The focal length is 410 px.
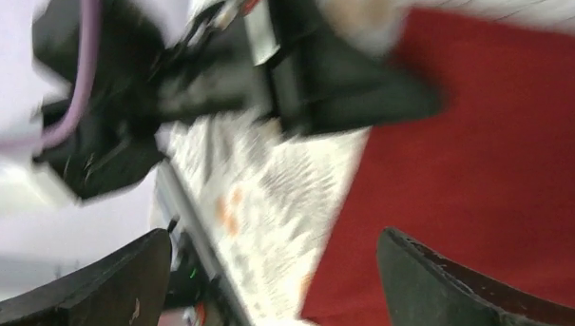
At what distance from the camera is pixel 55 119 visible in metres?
0.30

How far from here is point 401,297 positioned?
0.389 feet

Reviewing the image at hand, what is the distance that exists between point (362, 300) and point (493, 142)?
5.83 inches

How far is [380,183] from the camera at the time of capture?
28.3 cm

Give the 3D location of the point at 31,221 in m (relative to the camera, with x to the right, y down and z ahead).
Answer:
(-0.478, 0.110, 0.744)

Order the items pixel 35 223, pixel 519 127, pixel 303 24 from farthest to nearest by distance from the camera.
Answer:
pixel 35 223 > pixel 303 24 > pixel 519 127

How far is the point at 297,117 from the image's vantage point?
24.6 cm

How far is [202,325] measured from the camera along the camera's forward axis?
576 mm

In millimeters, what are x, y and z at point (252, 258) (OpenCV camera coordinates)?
(-40, 107, 455)

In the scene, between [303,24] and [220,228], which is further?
[220,228]

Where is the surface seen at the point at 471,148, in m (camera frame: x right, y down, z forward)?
(0.099, -0.007, 0.224)

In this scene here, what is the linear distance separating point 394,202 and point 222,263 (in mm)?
321

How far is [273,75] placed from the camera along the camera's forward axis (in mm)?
248

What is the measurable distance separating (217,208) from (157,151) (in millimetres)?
253

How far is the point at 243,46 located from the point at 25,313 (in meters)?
0.20

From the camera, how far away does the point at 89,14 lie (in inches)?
8.64

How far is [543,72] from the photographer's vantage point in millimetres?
194

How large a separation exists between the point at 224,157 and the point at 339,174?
9.06 inches

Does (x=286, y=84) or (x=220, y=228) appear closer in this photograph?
(x=286, y=84)

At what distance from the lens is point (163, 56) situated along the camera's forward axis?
26.8 centimetres

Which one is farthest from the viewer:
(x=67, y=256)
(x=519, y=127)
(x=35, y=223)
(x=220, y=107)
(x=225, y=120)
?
(x=67, y=256)

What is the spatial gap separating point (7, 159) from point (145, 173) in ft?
0.31

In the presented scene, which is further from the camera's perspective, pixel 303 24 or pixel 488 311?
pixel 303 24
